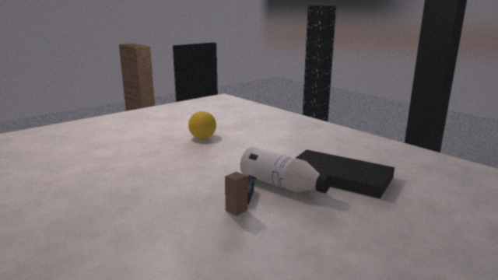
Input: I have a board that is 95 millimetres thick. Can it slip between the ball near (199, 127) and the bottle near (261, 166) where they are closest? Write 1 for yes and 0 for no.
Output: 1
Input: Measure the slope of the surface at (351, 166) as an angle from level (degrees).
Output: 0
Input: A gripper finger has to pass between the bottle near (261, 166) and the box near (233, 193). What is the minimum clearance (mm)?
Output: 78
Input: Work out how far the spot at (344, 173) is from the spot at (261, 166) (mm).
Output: 150
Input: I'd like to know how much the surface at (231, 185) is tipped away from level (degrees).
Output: 90
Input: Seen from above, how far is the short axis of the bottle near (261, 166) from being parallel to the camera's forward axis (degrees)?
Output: 38
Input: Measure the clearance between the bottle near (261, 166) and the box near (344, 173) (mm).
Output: 10
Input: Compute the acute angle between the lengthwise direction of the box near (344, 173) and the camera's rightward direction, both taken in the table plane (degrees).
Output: 31
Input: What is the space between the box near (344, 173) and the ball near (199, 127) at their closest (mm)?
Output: 229
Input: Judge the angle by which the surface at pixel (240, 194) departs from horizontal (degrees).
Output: 90
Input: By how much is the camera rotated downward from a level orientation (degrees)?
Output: 19
